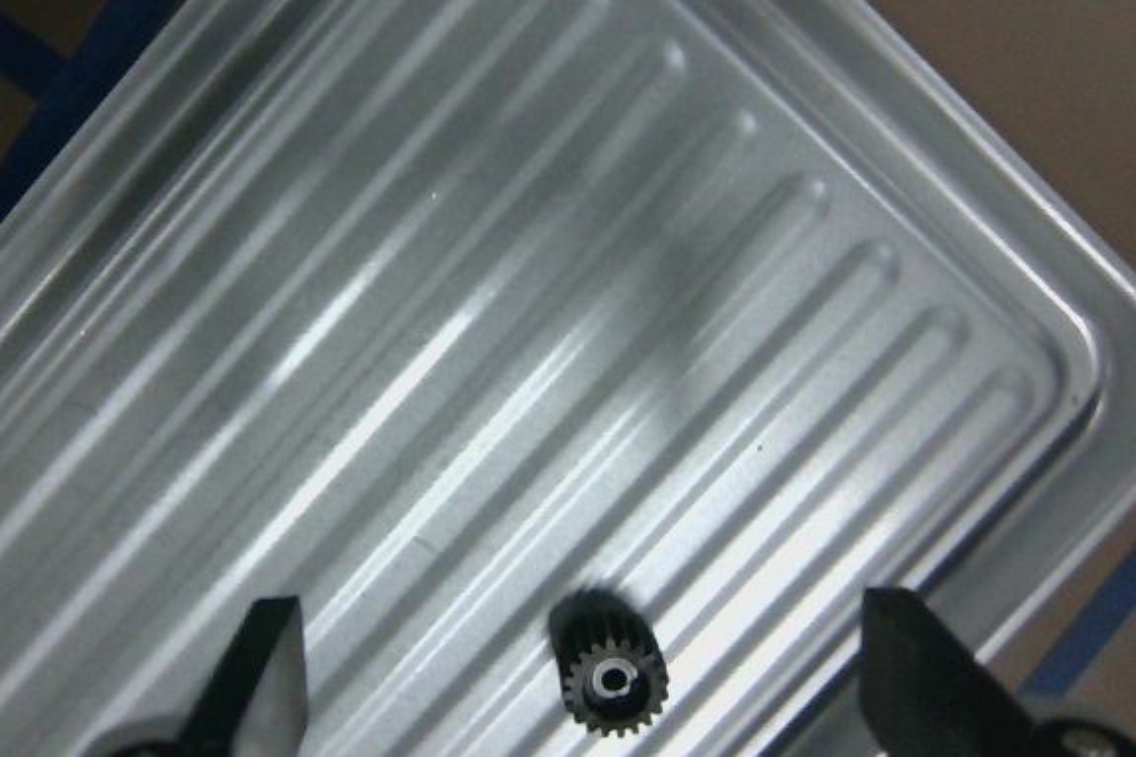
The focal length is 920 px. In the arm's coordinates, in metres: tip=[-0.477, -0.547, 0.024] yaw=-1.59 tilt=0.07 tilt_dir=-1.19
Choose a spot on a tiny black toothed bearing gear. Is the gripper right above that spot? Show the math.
Tiny black toothed bearing gear: pixel (612, 667)
Spot straight below the gripper: (555, 549)
Error right in the image ≈ 0.010 m
Error up in the image ≈ -0.023 m
Image right, in the arm's axes = (cos(yaw), sin(yaw)) = (cos(-1.59), sin(-1.59)) = (-0.019, -1.000)
Image up, in the arm's axes = (-sin(yaw), cos(yaw)) = (1.000, -0.019)
Move = error right * image right + error up * image up = 0.010 * (-0.019, -1.000) + (-0.023) * (1.000, -0.019) = (-0.023, -0.010) m
Target = tip + move = (-0.477, -0.547) + (-0.023, -0.010) = (-0.500, -0.557) m
Distance to move = sqrt((-0.023)^2 + (-0.010)^2) = 0.025 m
Lined up (within 0.02 m)? 0.025 >= 0.02, so no
